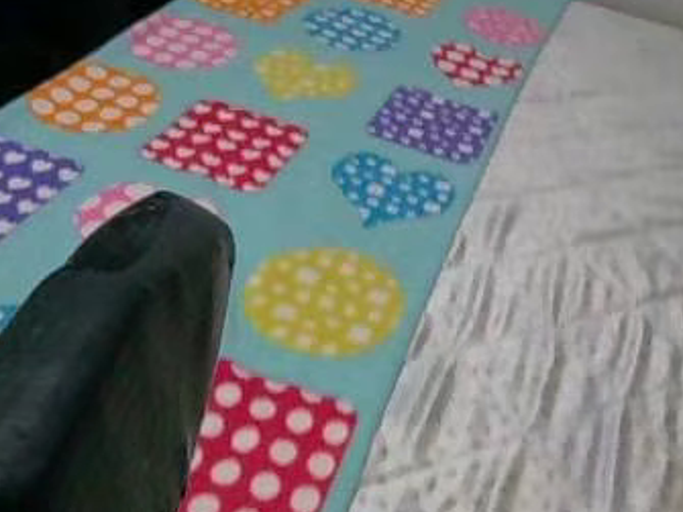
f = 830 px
[request] The spot at pixel 343,72 vs the blanket @ 239,154: how much deeper into the scene is the first (millimetres)?
[reply] Approximately 164 millimetres.
[request] Find out if the spot at pixel 378,37 is farther than 2000 millimetres from the camera
(yes/no)
[reply] no
[request] Tell me how far into the scene the spot at pixel 404,168 sits, measured from the camera. Answer in millimetres.
[reply] Its depth is about 871 millimetres.
